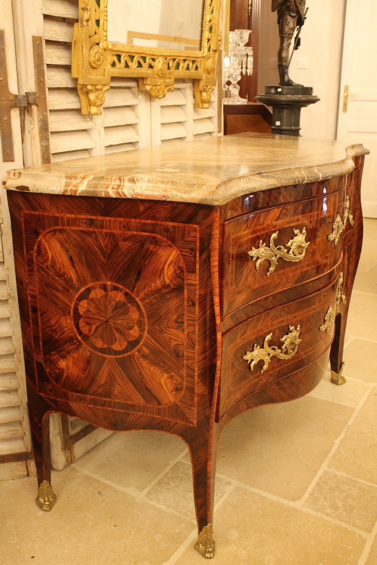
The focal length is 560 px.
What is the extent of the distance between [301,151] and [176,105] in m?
0.65

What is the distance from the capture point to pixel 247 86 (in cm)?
632

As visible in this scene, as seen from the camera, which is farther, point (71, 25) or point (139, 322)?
point (71, 25)

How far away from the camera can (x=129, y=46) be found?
1918 mm

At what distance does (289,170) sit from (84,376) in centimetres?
81

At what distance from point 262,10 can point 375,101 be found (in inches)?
71.4

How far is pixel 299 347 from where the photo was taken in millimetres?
1783

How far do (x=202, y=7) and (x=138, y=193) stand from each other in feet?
4.29

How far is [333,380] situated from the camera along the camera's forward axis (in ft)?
8.61

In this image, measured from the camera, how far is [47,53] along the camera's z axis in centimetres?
168

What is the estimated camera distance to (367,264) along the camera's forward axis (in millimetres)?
4305

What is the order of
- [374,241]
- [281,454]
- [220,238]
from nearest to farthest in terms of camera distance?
[220,238] → [281,454] → [374,241]

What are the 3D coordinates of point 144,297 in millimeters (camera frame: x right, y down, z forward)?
(-110, 38, 1414)

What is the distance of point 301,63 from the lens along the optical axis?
5.72m

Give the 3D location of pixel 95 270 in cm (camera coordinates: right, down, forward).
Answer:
(-24, -3, 144)

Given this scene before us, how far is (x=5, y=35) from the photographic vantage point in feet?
5.05

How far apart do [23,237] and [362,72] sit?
5001 millimetres

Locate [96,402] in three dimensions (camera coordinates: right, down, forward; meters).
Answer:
(-0.26, 0.34, 1.57)

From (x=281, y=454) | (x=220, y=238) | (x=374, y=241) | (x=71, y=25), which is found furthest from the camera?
(x=374, y=241)

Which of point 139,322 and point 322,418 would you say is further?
point 322,418

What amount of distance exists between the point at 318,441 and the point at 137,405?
96cm

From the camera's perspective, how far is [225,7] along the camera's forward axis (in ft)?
8.39

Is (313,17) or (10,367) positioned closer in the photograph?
(10,367)
